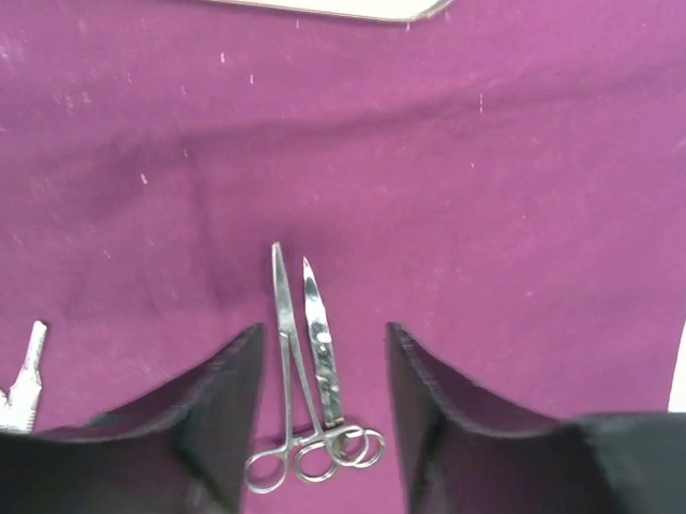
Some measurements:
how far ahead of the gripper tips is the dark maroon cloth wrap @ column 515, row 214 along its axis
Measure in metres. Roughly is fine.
0.09

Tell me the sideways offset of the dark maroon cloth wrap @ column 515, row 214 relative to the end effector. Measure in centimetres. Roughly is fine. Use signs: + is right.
10

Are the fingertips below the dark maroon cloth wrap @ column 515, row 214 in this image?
yes

